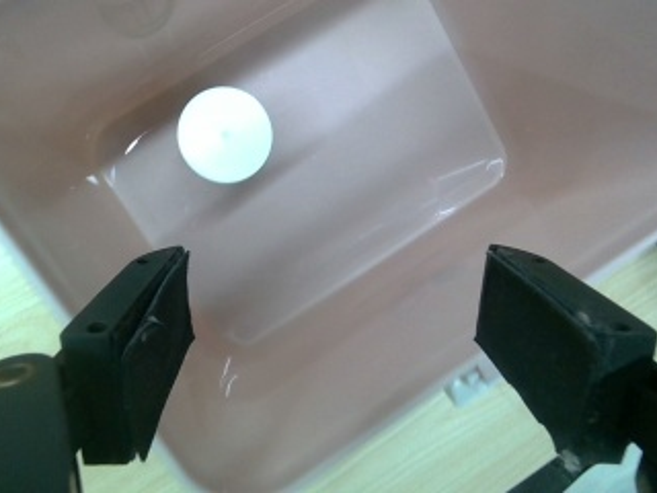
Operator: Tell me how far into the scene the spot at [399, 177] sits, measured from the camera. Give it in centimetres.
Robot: The depth is 26.3 centimetres.
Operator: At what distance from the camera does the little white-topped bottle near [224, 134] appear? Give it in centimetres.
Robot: Around 18.4 centimetres.
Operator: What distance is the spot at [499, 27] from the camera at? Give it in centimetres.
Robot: It's 23.5 centimetres away.
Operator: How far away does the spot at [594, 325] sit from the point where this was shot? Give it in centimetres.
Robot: 7.2 centimetres.
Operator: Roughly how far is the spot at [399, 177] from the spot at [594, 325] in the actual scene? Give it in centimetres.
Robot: It comes to 19.8 centimetres.
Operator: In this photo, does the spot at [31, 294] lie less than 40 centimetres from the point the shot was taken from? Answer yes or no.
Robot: Yes
